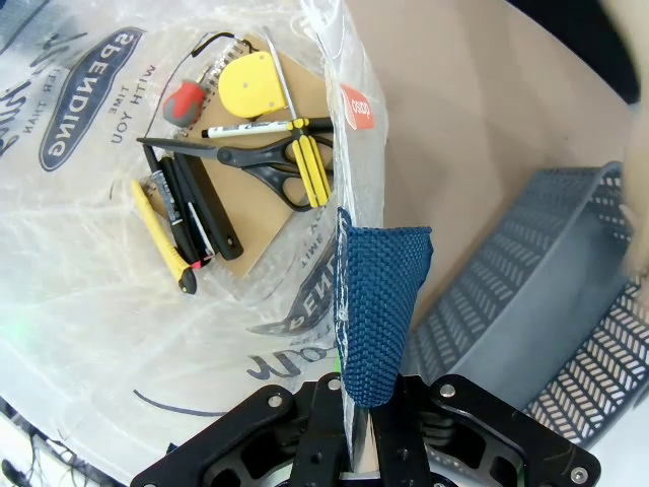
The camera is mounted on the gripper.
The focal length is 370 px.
| the spot at (571,420) vs the spot at (384,400) farther | The spot at (571,420). |
| lens-to-spot at (579,250) distance | 35.1 cm. |
| the spot at (521,50) distance to camera | 30.6 cm. |
| measured depth of the spot at (249,54) | 32.1 cm. |
| depth to the spot at (402,213) | 36.1 cm. |
| the spot at (253,190) depth value | 35.2 cm. |
